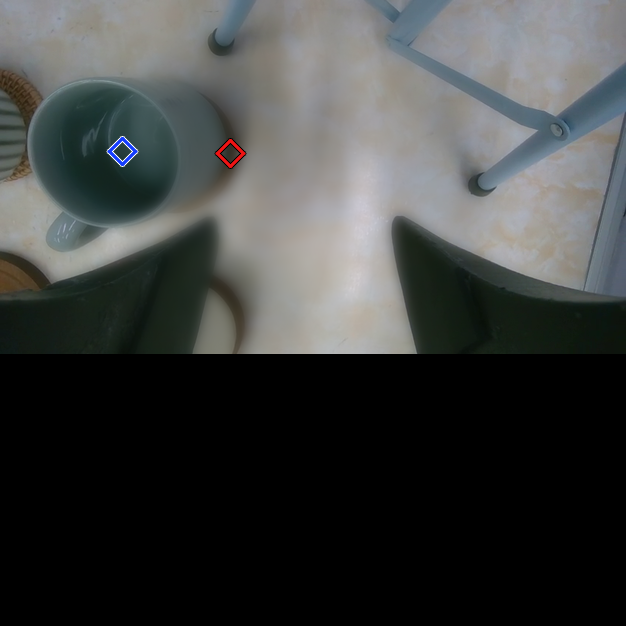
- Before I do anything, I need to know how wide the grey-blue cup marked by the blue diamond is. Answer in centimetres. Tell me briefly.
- Best guess: 8.5 cm.
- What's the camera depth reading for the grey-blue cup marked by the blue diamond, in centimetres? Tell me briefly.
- I'd say 26.3 cm.
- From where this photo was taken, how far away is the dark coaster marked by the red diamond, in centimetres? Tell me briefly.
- Close to 27.4 cm.
